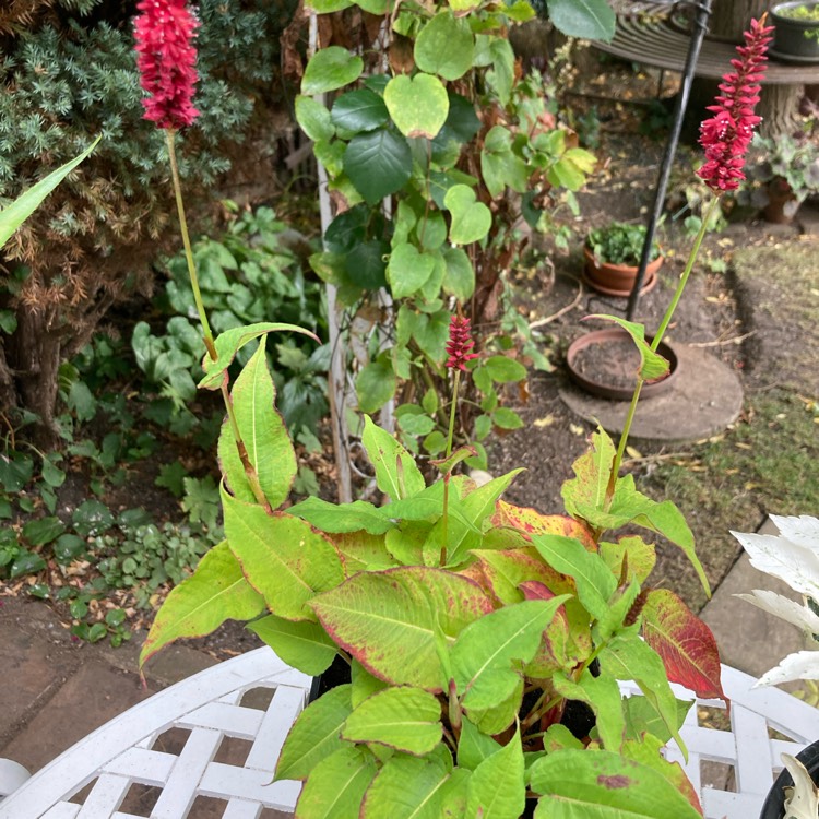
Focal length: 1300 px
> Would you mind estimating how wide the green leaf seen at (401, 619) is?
8.3 cm
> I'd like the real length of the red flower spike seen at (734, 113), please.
12.5 cm
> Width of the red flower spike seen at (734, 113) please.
3.5 cm
